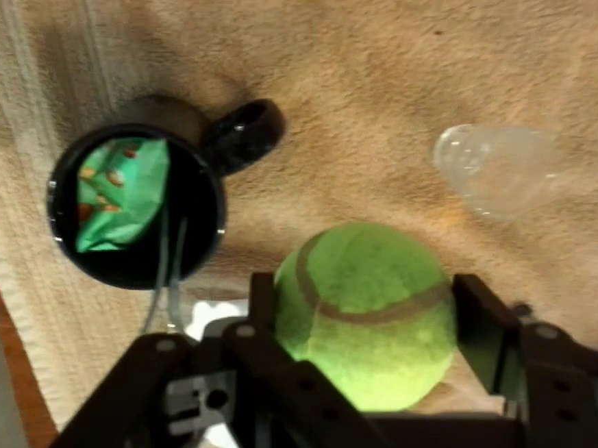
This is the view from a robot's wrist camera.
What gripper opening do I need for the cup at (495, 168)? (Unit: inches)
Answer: 3.2 in.
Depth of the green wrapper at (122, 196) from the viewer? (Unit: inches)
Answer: 9.6 in.
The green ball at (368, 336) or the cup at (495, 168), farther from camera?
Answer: The cup.
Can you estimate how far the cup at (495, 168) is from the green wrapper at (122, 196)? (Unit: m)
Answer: 0.238 m.
